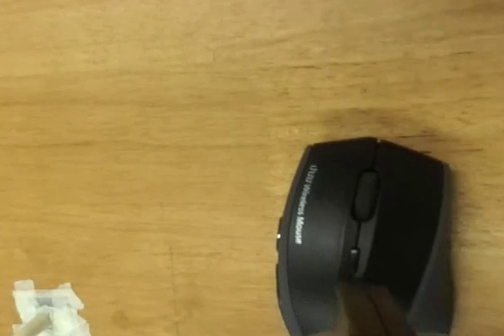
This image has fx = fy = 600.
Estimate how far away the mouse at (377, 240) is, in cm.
22.5
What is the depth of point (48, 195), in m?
0.295
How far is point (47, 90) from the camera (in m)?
0.278
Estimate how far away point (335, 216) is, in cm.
21.5
